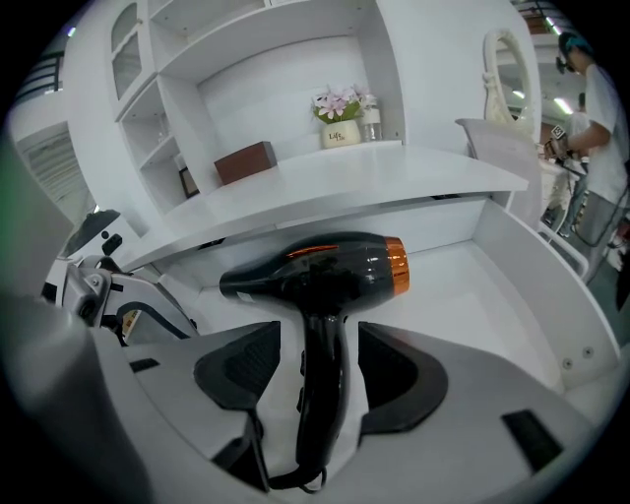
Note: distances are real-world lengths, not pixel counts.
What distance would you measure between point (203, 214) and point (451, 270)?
388 mm

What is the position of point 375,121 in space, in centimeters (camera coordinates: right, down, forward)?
(21.3, -46.9, 41.7)

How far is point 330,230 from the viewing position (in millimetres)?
182

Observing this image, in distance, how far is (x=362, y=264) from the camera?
0.116 m

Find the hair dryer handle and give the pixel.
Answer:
(320, 393)

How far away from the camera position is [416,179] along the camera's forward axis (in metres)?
0.112

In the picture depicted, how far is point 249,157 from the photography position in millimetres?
441

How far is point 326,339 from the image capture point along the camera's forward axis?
0.108 metres

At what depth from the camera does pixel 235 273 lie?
7.16 inches

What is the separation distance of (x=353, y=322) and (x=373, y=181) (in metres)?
0.153

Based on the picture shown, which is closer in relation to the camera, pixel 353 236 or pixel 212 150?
pixel 353 236

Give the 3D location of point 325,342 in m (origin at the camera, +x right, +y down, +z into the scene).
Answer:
(0.007, 0.072, 0.107)

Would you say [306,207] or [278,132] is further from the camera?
[278,132]

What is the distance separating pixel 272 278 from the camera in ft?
0.476

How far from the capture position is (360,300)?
0.122 metres

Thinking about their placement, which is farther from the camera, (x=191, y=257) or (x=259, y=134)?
(x=259, y=134)

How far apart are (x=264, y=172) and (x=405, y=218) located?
1.324ft

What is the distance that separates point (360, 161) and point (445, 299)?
0.233 metres
